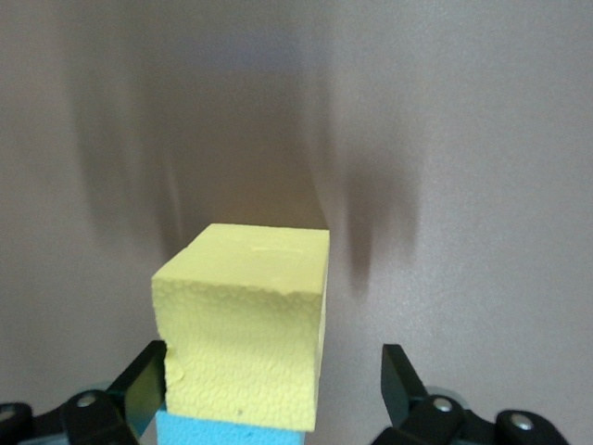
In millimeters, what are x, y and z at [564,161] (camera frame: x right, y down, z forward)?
(112, -27, 151)

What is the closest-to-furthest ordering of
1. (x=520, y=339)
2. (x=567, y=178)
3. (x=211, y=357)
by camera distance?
(x=211, y=357) → (x=567, y=178) → (x=520, y=339)

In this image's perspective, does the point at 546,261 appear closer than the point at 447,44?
No

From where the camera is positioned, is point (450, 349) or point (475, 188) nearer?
point (475, 188)

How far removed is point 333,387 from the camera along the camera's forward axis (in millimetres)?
199

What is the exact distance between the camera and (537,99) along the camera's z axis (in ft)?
0.47

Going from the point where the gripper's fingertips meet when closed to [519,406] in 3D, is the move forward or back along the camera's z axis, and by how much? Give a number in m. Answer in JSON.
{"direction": "forward", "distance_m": 0.024}

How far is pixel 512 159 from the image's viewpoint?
153mm

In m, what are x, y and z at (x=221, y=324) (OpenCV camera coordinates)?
(-0.026, 0.033, 0.121)

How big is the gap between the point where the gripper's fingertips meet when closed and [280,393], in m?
0.04

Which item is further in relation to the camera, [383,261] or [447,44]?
[383,261]

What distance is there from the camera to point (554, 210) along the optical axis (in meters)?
0.16

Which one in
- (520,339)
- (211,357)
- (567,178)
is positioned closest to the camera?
(211,357)

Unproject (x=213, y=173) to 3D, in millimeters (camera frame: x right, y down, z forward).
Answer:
(-41, -25, 170)

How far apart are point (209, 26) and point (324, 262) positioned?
0.11 meters

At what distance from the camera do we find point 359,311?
18.3 centimetres

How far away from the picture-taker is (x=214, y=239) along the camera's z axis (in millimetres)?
155

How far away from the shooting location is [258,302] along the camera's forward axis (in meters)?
0.12

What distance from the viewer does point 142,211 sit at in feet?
0.59

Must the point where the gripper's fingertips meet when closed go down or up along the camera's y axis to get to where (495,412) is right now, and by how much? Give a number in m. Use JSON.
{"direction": "down", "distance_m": 0.038}

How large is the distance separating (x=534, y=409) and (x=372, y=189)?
148 mm

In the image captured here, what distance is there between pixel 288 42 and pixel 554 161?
12.3 centimetres

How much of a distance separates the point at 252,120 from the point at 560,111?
0.13 m

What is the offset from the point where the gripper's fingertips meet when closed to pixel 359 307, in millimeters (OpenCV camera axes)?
(41, -21, 18)

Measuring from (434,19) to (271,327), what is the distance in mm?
133

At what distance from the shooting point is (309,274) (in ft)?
0.42

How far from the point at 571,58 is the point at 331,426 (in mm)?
213
